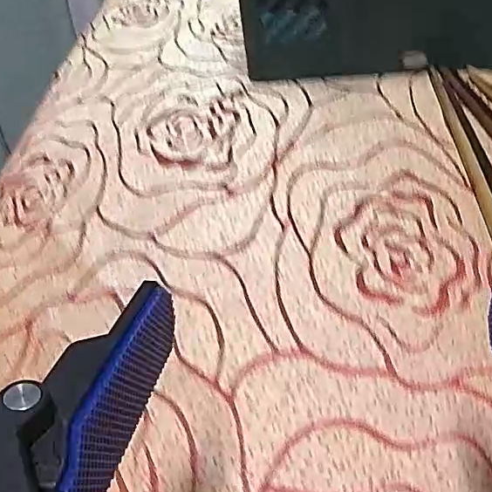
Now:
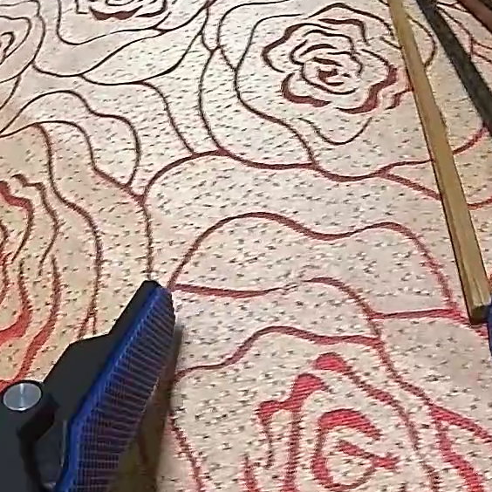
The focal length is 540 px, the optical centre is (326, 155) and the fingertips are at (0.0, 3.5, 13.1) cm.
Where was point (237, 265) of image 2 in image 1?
[325, 471]
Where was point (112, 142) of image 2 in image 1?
[194, 329]
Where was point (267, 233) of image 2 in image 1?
[351, 441]
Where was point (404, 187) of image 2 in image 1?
[472, 397]
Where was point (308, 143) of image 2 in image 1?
[384, 347]
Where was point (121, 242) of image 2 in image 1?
[214, 441]
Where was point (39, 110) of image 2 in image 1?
[112, 276]
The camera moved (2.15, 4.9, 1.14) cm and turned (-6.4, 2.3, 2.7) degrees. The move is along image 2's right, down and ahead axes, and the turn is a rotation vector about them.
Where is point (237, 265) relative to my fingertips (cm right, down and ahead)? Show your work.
Same point in image 1: (325, 471)
Lens distortion: too large to triangulate
Estimated depth ≈ 13.9 cm
Right of the camera = (x − centre x) × depth / focal length = (237 − 326) × 13.9 / 540 = -2.3 cm
Down from the camera = (y − centre y) × depth / focal length = (265 − 155) × 13.9 / 540 = 2.8 cm
Offset = (right, down, depth) − fingertips = (-2.3, 2.8, 13.9) − (0.0, 3.5, 13.1) = (-2.3, -0.7, 0.8) cm
Between the fingers? maybe
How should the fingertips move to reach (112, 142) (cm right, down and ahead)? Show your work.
Same point in image 1: (194, 329)
Lens distortion: too large to triangulate
Estimated depth ≈ 17.9 cm
Right of the camera ≈ -7.5 cm
Down from the camera ≈ -0.4 cm
Offset = (right, down, depth) − fingertips = (-7.5, -0.4, 17.9) − (0.0, 3.5, 13.1) = (-7.5, -3.9, 4.8) cm
Between the fingers? no
